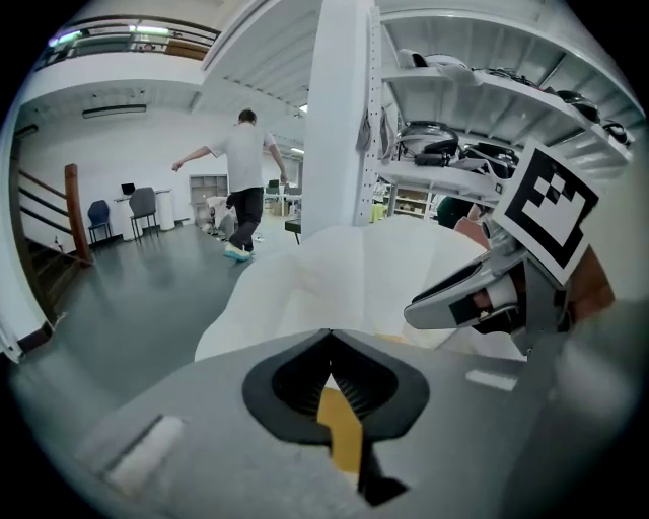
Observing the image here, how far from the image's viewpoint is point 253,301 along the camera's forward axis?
34.4 centimetres

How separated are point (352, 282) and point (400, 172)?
429mm

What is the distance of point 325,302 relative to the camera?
0.382 m

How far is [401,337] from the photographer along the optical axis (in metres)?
0.423

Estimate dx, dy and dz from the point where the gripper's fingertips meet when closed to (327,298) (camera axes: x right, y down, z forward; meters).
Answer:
(-0.009, 0.065, 0.311)

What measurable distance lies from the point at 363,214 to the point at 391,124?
1.361 feet

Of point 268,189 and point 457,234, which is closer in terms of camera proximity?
point 457,234

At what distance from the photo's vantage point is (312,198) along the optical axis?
62.8cm

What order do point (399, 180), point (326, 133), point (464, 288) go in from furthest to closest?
point (399, 180), point (326, 133), point (464, 288)

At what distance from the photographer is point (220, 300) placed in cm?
80.3

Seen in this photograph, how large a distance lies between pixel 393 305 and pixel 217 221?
290.3cm

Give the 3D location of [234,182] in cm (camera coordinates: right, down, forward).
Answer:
(-86.7, -68.9, 122.4)

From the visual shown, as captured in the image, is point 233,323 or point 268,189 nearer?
point 233,323

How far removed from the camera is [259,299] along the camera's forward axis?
0.348m

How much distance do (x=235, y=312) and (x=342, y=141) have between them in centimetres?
65.4

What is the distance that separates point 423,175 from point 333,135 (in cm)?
36.7

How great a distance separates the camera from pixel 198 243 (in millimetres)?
1596

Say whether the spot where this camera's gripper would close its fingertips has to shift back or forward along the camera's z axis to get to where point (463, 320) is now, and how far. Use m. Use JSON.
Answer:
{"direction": "back", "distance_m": 0.027}

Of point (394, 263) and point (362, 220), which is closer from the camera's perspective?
point (394, 263)

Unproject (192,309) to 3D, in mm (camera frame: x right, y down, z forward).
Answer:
(-779, 308, 686)

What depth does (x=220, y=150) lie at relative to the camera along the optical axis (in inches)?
41.17

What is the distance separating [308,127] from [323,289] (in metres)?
0.648

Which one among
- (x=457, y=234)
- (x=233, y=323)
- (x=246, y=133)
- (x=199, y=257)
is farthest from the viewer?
(x=199, y=257)

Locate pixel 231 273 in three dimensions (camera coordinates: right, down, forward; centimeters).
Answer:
(-76.0, 13.3, 109.7)

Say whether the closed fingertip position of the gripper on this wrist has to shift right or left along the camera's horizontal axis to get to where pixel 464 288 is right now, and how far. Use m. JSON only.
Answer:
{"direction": "right", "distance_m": 0.084}

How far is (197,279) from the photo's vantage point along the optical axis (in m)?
0.960

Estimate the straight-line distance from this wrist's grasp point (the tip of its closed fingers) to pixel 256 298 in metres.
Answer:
0.306
